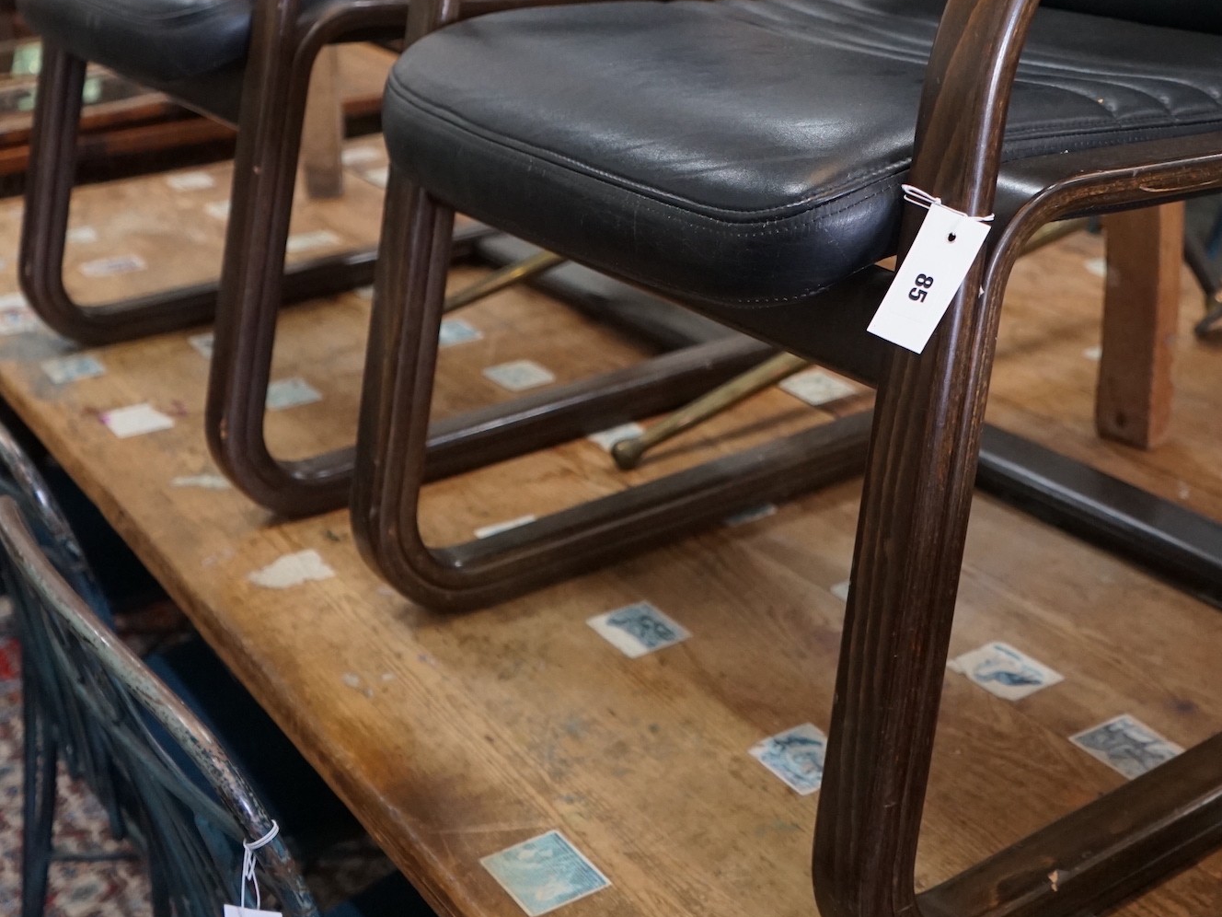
* **camera depth of the black leather seat cushion located at <779, 123>:** 141 cm
* **the white paper price tag located at <929, 276> depth value:** 133 cm
* **the point at <426, 831> distance from viewpoint:** 157 cm
